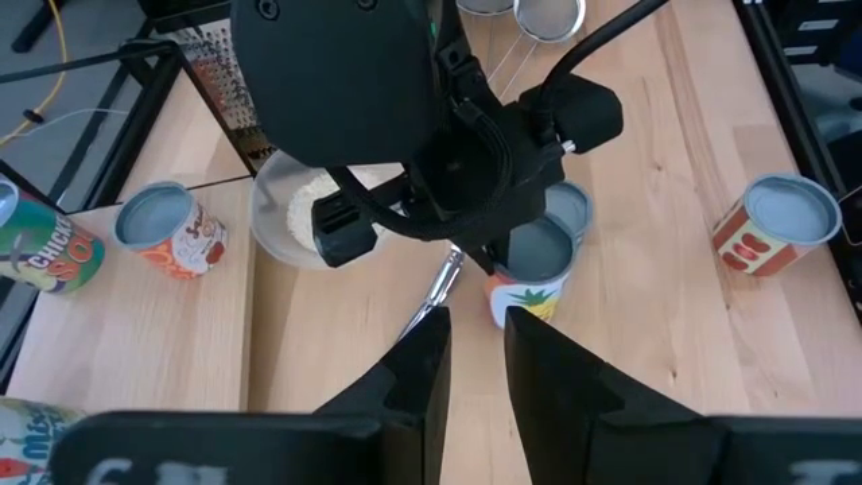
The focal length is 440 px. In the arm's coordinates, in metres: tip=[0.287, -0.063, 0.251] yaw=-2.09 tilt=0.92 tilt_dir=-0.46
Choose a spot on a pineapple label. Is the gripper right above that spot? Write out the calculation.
Pineapple label: pixel (538, 299)
Spot straight below the gripper: (477, 457)
Error right in the picture ≈ 0.047 m
Error up in the picture ≈ 0.091 m
Picture right, in the arm's axes = (cos(yaw), sin(yaw)) = (cos(-2.09), sin(-2.09)) = (-0.496, -0.868)
Picture up, in the arm's axes = (-sin(yaw), cos(yaw)) = (0.868, -0.496)
Move = error right × picture right + error up × picture up = 0.047 × (-0.496, -0.868) + 0.091 × (0.868, -0.496) = (0.056, -0.086) m
Target = tip + move = (0.287, -0.063) + (0.056, -0.086) = (0.343, -0.149) m
Distance to move = √(0.056² + (-0.086)²) = 0.103 m
Lined up (within 0.02 m)? 0.103 ≥ 0.02, so no
